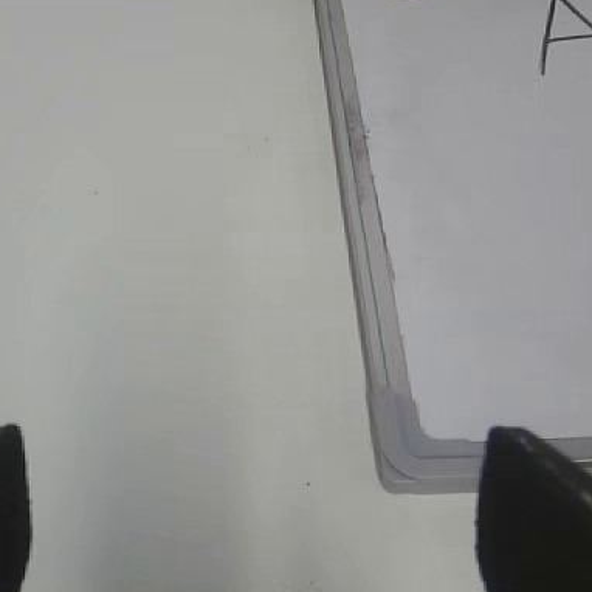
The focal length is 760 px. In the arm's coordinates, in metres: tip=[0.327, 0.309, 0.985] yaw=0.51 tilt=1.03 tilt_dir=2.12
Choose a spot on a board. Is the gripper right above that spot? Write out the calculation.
Board: pixel (533, 292)
Going straight down, the gripper lands: below the picture
Gap right in the picture ≈ 0.146 m
Gap up in the picture ≈ 0.198 m
Picture right, in the arm's axes = (cos(yaw), sin(yaw)) = (cos(0.51), sin(0.51)) = (0.873, 0.488)
Picture up, in the arm's axes = (-sin(yaw), cos(yaw)) = (-0.488, 0.873)
Move = gap right · picture right + gap up · picture up = 0.146 · (0.873, 0.488) + 0.198 · (-0.488, 0.873) = (0.031, 0.244) m
New position = tip + move = (0.327, 0.309) + (0.031, 0.244) = (0.358, 0.553) m
Length of the move = √(0.031² + 0.244²) = 0.246 m
Lined up (within 0.02 m)? 0.246 ≥ 0.02, so no
